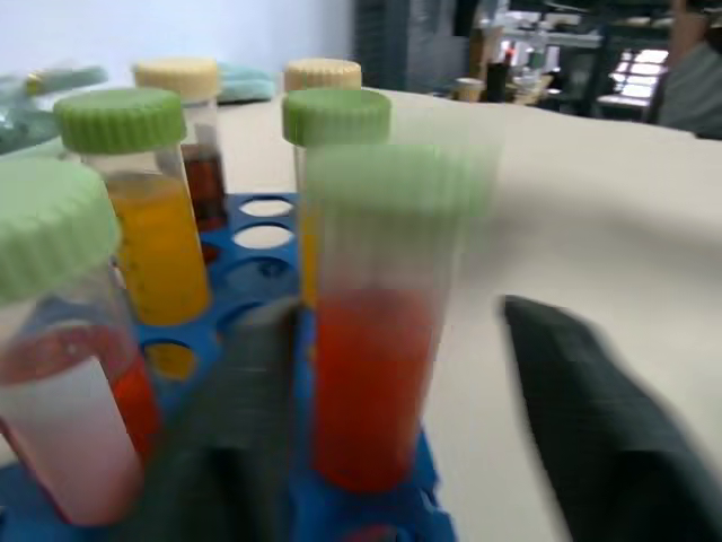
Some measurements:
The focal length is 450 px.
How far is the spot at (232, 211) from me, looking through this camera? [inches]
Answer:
9.4 inches.
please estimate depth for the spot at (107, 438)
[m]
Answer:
0.094 meters.
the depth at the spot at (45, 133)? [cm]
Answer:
41.9 centimeters.
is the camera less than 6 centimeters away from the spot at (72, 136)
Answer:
No.
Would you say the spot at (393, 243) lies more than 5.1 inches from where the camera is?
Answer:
No.
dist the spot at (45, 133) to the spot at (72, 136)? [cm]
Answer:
38.3 centimeters.
